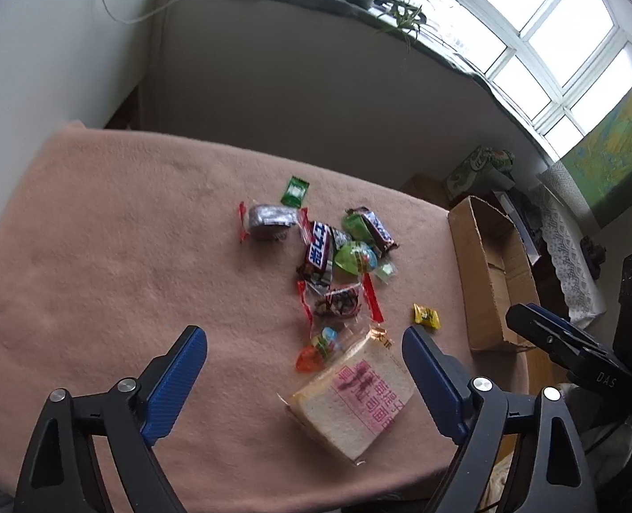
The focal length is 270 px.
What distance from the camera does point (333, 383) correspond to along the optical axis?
0.21 m

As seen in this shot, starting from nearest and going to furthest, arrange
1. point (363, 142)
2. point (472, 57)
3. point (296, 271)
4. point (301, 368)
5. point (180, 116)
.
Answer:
1. point (301, 368)
2. point (296, 271)
3. point (180, 116)
4. point (363, 142)
5. point (472, 57)

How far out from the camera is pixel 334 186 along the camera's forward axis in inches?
14.44

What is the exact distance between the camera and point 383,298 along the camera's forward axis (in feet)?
1.03

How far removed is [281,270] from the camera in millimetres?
278

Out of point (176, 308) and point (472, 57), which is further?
point (472, 57)

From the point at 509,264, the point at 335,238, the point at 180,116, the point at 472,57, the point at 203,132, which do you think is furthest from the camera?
the point at 472,57

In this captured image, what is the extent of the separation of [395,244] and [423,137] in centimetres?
66.5

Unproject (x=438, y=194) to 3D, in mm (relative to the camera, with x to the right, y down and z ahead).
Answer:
(477, -240, 971)

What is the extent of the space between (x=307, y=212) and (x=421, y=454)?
312 mm

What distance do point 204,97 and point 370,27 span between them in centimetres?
48.3

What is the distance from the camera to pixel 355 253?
0.30 meters

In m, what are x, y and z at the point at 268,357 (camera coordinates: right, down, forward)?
(-0.042, 0.091, 0.230)

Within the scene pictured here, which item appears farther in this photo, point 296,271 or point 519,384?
point 519,384

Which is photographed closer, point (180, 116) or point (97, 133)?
point (97, 133)

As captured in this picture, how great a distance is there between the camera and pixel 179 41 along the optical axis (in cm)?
45.7

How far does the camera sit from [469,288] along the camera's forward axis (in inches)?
14.36

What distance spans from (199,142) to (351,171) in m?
0.72

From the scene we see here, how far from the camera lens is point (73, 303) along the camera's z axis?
17.1 cm

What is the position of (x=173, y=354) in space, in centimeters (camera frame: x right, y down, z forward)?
(-5.2, 3.7, 8.7)

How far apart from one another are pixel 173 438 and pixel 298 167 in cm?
34.4

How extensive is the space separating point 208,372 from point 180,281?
87 mm

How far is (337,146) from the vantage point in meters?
0.84
